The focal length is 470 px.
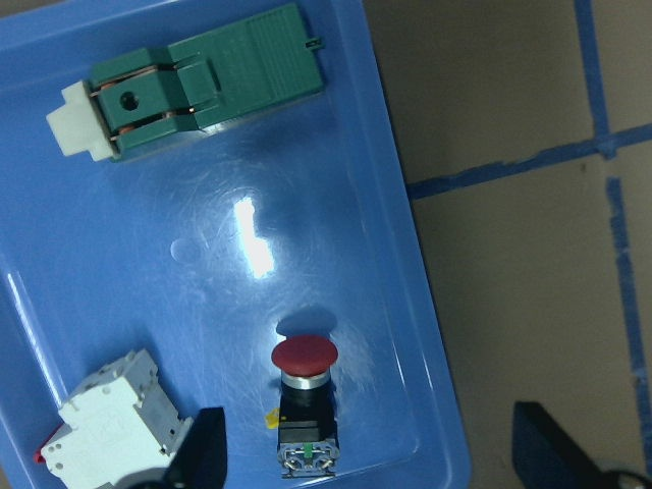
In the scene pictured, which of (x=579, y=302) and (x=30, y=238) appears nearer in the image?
(x=30, y=238)

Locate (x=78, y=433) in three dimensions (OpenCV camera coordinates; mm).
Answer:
(-136, 102, 257)

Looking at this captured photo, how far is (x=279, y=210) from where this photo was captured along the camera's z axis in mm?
273

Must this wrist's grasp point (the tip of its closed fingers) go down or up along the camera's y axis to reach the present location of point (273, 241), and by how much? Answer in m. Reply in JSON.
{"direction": "up", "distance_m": 0.060}

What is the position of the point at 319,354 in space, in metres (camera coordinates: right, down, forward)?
(-0.005, 0.062, 0.271)

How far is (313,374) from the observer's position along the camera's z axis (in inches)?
10.34

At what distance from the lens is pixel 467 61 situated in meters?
0.264

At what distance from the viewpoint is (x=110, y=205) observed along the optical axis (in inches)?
10.60

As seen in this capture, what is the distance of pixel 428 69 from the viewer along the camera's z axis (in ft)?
0.865

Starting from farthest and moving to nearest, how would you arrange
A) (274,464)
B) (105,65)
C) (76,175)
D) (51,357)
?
(274,464)
(51,357)
(76,175)
(105,65)

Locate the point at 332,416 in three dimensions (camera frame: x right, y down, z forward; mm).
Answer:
(2, 100, 279)

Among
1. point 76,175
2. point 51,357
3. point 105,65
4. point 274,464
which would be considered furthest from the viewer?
point 274,464

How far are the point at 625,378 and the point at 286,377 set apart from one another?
0.723 feet

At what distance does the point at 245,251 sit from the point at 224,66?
0.335 feet

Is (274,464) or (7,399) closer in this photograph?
(7,399)

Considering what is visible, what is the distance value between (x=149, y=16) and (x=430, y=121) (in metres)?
0.156

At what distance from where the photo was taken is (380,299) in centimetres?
28.6

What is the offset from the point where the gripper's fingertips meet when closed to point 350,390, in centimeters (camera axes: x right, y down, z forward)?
(0.2, 3.3, 13.7)

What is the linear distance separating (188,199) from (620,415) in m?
0.310

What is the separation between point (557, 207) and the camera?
28.3 centimetres

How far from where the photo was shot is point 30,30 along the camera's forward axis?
0.743 ft

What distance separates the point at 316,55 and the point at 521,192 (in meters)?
0.142

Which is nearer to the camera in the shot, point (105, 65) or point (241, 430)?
point (105, 65)

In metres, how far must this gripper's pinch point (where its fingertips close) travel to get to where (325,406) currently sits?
0.121

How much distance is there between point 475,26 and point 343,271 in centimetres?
15.5

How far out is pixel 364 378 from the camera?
0.972 ft

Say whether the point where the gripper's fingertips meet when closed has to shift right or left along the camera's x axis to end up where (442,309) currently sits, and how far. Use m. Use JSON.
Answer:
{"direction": "right", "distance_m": 0.058}
